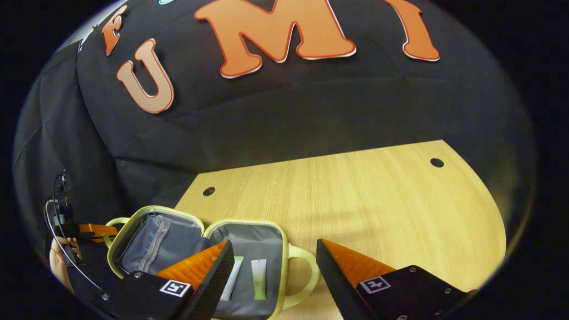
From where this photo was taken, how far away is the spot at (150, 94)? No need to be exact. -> 46 centimeters
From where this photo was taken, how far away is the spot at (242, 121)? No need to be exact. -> 56 centimeters
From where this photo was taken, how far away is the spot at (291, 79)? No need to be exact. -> 45 centimeters
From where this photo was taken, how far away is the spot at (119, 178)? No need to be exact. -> 60 centimeters
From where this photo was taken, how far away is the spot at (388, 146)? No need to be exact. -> 61 centimeters
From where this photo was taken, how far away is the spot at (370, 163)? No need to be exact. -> 56 centimeters
